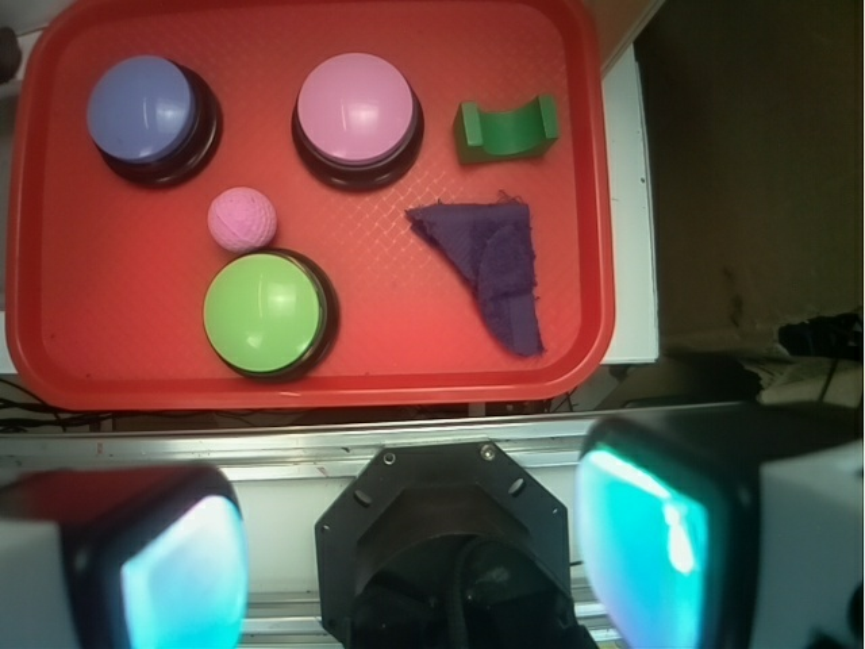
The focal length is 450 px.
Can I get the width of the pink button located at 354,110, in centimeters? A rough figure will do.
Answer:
Just about 7 cm.
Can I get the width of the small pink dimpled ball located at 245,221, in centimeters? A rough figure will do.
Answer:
Just about 4 cm.
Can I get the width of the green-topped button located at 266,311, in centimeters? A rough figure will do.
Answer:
Just about 8 cm.
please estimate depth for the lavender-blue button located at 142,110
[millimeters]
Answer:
I'd estimate 256 mm.
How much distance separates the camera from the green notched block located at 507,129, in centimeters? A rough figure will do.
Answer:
It's 28 cm away.
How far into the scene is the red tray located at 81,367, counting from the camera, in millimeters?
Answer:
Close to 289 mm.
